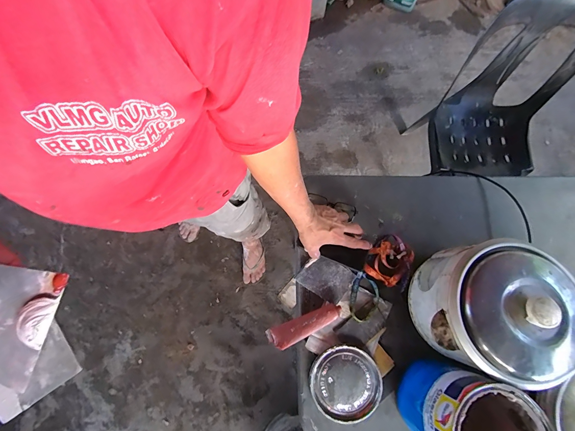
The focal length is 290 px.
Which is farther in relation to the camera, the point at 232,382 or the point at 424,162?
the point at 424,162

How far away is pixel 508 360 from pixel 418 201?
15.47 inches

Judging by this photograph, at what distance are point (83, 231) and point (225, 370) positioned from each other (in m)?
0.96

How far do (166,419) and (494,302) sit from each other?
4.707 feet

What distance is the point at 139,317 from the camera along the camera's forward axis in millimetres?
1344

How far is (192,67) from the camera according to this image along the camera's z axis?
0.602ft

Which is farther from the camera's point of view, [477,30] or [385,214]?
[477,30]

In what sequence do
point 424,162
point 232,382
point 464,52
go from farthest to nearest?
point 464,52 > point 424,162 > point 232,382

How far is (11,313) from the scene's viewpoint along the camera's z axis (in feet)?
1.07

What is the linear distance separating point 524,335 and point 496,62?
3.123ft

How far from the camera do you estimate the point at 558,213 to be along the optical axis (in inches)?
30.58

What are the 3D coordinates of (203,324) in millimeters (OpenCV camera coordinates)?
(-397, 512, 1349)

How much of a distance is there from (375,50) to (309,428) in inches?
74.61

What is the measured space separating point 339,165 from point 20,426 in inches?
76.86

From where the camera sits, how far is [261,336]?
1.34m

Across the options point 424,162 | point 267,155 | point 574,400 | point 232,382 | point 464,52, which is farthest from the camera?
point 464,52

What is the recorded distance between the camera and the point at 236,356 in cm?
132.5

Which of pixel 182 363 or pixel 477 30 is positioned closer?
pixel 182 363

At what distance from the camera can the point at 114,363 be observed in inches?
52.23

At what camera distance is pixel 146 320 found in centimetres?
134.5

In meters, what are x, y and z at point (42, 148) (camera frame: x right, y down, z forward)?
(-0.189, -0.052, 0.219)

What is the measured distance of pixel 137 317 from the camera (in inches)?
52.93

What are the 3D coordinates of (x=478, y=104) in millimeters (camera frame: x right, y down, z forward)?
(780, -455, 1163)
